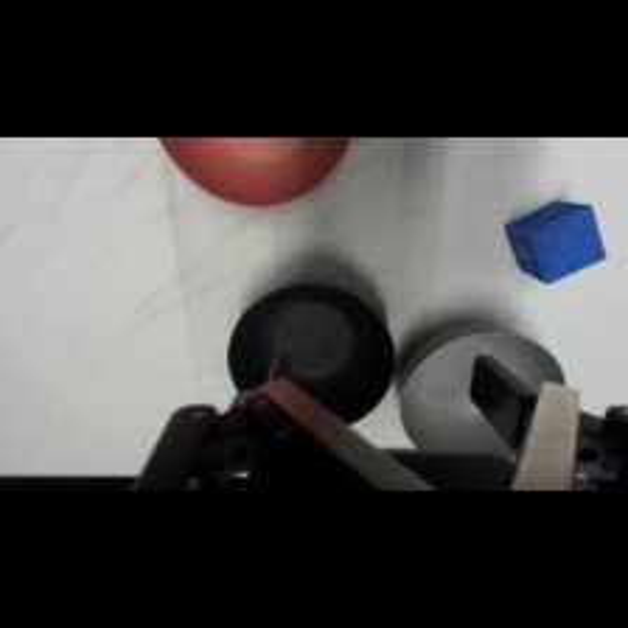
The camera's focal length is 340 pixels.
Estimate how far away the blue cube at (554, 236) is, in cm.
32.5
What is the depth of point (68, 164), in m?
0.347
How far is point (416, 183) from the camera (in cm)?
34.3
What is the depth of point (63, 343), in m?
0.421
